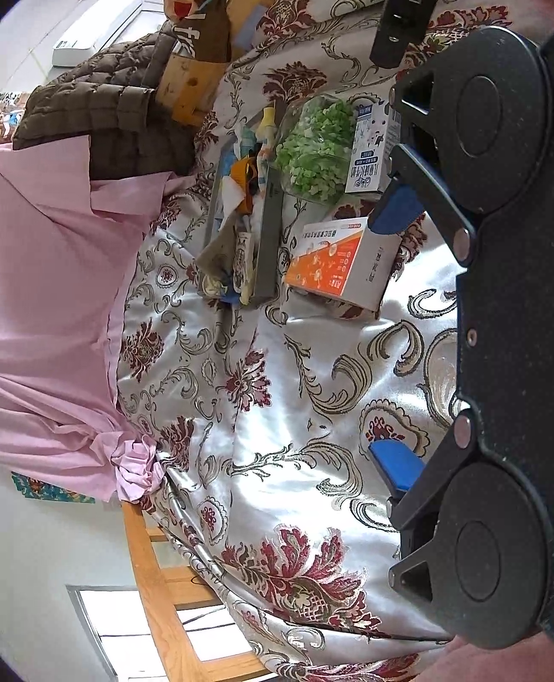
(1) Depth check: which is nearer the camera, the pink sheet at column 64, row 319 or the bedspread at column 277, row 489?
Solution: The bedspread
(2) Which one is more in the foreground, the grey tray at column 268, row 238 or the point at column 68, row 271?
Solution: The grey tray at column 268, row 238
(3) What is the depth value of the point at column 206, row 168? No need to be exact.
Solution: 770 millimeters
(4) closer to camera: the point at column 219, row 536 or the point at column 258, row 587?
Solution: The point at column 258, row 587
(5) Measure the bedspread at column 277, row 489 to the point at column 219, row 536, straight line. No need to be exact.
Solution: 123 millimeters
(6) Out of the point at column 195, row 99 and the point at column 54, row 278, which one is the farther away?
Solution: The point at column 54, row 278
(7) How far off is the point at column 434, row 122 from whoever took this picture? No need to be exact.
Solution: 61 millimeters
